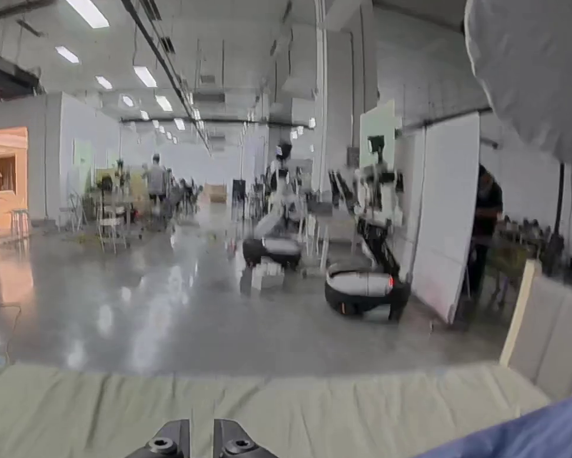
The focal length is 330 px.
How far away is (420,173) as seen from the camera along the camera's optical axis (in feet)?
11.414

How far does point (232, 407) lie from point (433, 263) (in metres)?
2.850

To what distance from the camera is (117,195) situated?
533.1 cm

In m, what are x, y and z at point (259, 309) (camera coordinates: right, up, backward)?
(-0.213, -0.690, -2.813)

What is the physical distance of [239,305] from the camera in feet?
9.389

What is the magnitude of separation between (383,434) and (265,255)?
10.550ft

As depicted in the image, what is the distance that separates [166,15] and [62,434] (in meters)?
7.363

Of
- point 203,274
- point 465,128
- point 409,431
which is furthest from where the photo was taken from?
point 203,274

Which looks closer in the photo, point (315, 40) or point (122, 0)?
point (122, 0)

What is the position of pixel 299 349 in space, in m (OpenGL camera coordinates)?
(0.110, -0.795, -2.160)

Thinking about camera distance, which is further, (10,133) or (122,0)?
(10,133)

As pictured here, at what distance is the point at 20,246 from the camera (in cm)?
417.8

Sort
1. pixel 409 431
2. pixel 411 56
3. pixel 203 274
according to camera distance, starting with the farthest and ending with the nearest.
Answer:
pixel 411 56 > pixel 203 274 > pixel 409 431

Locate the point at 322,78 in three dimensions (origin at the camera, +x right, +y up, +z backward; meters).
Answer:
(0.779, 2.757, -5.871)

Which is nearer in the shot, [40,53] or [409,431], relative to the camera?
[409,431]

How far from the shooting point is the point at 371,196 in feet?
8.917

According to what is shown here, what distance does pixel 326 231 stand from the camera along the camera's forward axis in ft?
14.618

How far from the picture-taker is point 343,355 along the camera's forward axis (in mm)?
2134

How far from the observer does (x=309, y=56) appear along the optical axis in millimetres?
6532

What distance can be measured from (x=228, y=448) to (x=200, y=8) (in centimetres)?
728.9

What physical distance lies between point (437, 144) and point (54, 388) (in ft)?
11.414

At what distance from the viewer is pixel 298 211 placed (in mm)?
4229

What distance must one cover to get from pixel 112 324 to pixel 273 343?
1.199m
